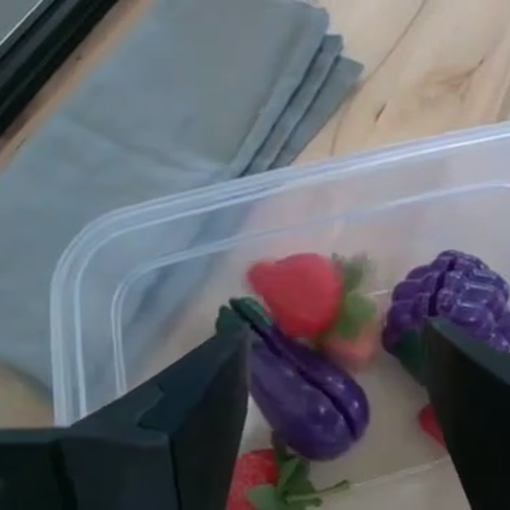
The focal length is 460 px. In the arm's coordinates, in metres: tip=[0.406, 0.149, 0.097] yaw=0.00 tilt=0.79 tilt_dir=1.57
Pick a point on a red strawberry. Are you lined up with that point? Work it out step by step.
Red strawberry: pixel (298, 295)
Going straight down, the gripper lands at: (319, 387)
Error right in the image ≈ -0.007 m
Error up in the image ≈ 0.035 m
Image right, in the arm's axes = (cos(yaw), sin(yaw)) = (cos(0.00), sin(0.00)) = (1.000, 0.000)
Image up, in the arm's axes = (-sin(yaw), cos(yaw)) = (0.000, 1.000)
Move = error right × image right + error up × image up = -0.007 × (1.000, 0.000) + 0.035 × (0.000, 1.000) = (-0.007, 0.035) m
New position = tip + move = (0.406, 0.149) + (-0.007, 0.035) = (0.399, 0.184) m
Distance to move = √((-0.007)² + 0.035²) = 0.036 m
Lined up (within 0.02 m)? 0.036 ≥ 0.02, so no
